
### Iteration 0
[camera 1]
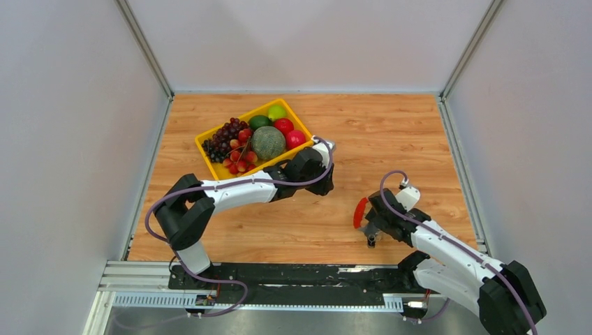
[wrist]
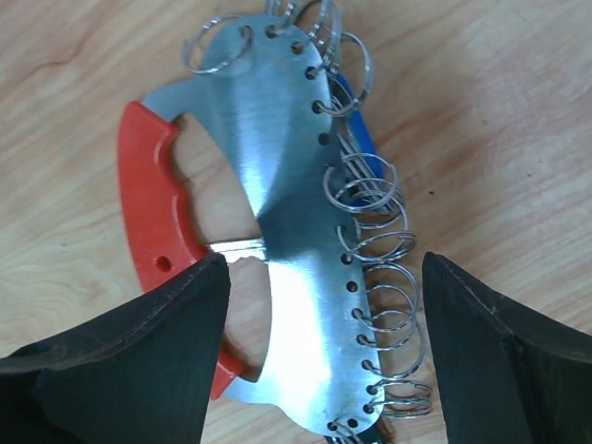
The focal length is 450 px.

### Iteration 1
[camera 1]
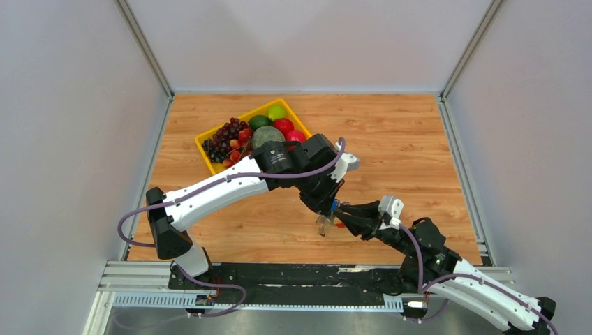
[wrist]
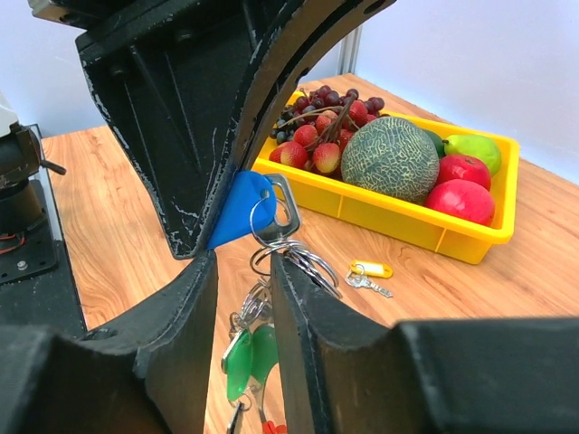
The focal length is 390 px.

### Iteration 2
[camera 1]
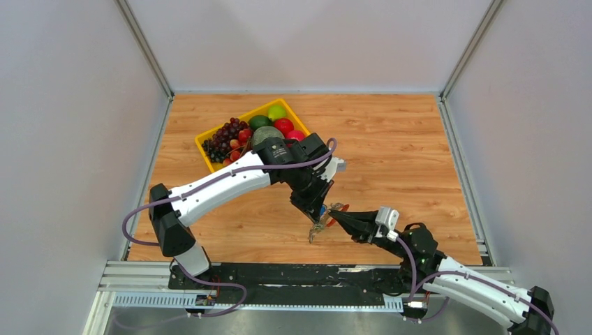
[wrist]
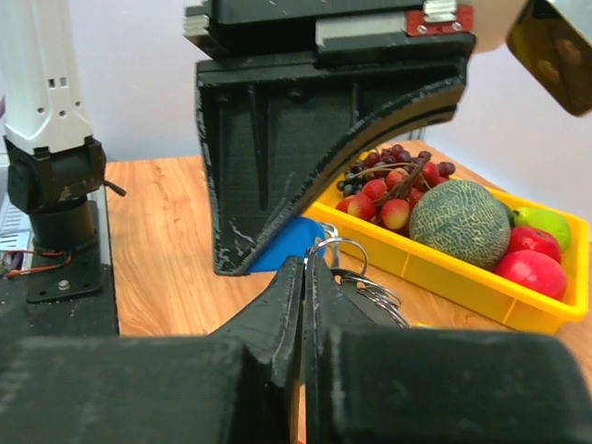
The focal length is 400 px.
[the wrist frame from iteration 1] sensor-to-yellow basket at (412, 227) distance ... 48.1 cm
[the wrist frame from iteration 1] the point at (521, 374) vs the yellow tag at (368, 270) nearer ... The point at (521, 374)
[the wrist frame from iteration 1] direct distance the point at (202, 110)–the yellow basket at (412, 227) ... 39.6 cm
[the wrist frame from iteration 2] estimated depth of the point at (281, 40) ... 13.9 cm
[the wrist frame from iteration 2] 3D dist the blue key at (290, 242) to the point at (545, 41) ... 11.8 cm
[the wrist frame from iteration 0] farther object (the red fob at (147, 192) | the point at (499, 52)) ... The red fob at (147, 192)
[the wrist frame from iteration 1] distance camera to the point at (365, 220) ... 50.8 cm
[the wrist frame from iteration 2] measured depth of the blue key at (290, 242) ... 16.6 cm
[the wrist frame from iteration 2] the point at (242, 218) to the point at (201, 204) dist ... 46.6 cm
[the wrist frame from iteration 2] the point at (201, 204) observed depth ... 61.4 cm
